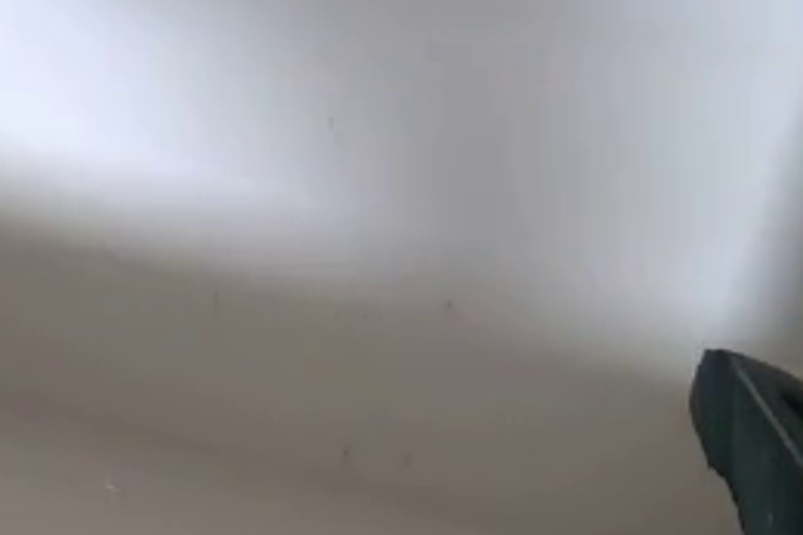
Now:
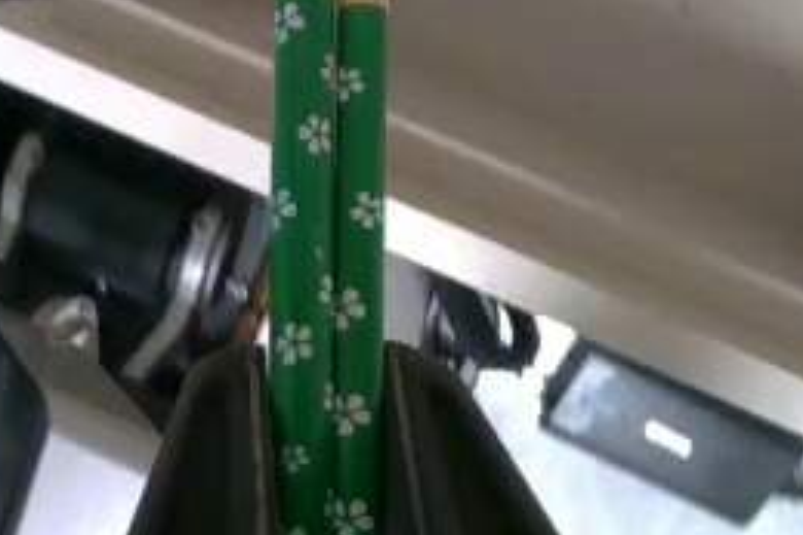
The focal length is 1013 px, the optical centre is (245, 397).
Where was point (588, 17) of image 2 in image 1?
[318, 347]
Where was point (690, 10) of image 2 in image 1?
[444, 321]
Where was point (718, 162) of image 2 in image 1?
[527, 499]
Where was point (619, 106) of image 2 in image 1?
[385, 451]
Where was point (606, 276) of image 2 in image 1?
out of view
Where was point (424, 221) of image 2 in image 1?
out of view
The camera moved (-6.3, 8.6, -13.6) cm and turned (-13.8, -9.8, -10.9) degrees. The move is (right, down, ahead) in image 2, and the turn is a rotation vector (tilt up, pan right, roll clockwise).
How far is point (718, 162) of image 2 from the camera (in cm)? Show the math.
In image 1: (527, 499)
Lens distortion: small
Without the rotation = (527, 499) rotated by (13.8, 9.8, 10.9) degrees = (721, 326)
Parallax in y = 326 − 162 = 164 px
Pixels from centre = 326 − 397 = -71 px
Depth = (focal length × move down − pixels from centre × move ahead) ÷ parallax = (1013 × 8.6 − (-71) × (-13.6)) ÷ 164 = (8711.8 − 965.6) ÷ 164 = 7746.2 ÷ 164 = 47.2 cm
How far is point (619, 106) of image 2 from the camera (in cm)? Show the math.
In image 1: (385, 451)
Lens distortion: small
Without the rotation = (385, 451) rotated by (13.8, 9.8, 10.9) degrees = (581, 247)
Parallax in y = 247 − 106 = 141 px
Pixels from centre = 247 − 397 = -150 px
Depth = (focal length × move down − pixels from centre × move ahead) ÷ parallax = (1013 × 8.6 − (-150) × (-13.6)) ÷ 141 = (8711.8 − 2040) ÷ 141 = 6671.8 ÷ 141 = 47.3 cm
